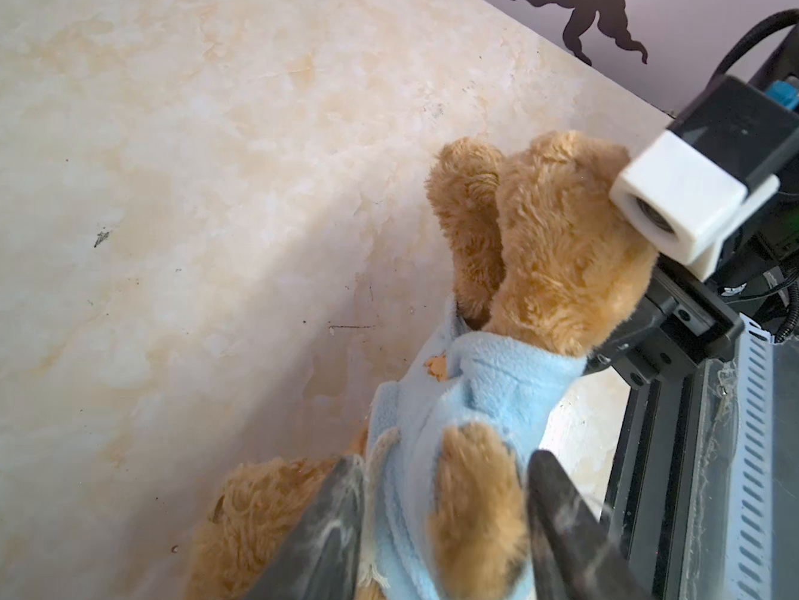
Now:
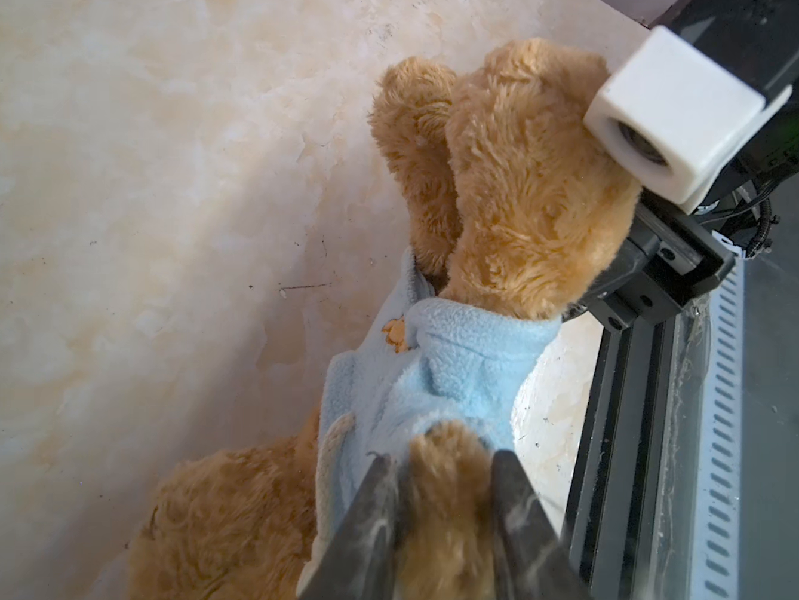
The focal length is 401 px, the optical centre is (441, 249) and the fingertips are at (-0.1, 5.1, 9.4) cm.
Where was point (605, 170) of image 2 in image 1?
[626, 234]
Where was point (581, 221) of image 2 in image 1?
[605, 274]
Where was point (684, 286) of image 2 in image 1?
[699, 345]
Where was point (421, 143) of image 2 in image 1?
[470, 205]
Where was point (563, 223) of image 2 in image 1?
[590, 274]
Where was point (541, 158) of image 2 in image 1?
[573, 220]
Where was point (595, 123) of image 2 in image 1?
[617, 197]
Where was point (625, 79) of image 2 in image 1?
[640, 166]
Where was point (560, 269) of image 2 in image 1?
[586, 313]
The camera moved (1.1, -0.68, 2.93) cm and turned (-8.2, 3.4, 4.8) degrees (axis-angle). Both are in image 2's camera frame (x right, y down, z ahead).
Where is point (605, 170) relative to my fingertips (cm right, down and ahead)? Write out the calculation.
Match in image 1: (626, 234)
Lens distortion: small
Without the rotation = (626, 234) rotated by (8.2, -3.4, -4.8) degrees = (597, 163)
Parallax in x = 597 - 605 = -8 px, too small to triangulate
Depth: about 11.9 cm
Right of the camera = (x - centre x) * depth / focal length = (605 - 441) * 11.9 / 401 = 4.9 cm
Down from the camera = (y - centre y) * depth / focal length = (170 - 249) * 11.9 / 401 = -2.3 cm
Offset = (right, down, depth) - fingertips = (4.9, -2.3, 11.9) - (-0.1, 5.1, 9.4) = (5.0, -7.4, 2.5) cm
Between the fingers? no
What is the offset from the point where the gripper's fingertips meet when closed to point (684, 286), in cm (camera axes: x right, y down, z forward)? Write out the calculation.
Match in image 1: (699, 345)
Lens distortion: small, but non-square pixels can throw off triangulation
Depth: about 16.8 cm
Right of the camera = (x - centre x) * depth / focal length = (684 - 441) * 16.8 / 401 = 10.2 cm
Down from the camera = (y - centre y) * depth / focal length = (286 - 249) * 16.8 / 401 = 1.6 cm
Offset = (right, down, depth) - fingertips = (10.2, 1.6, 16.8) - (-0.1, 5.1, 9.4) = (10.3, -3.5, 7.4) cm
Between the fingers? no
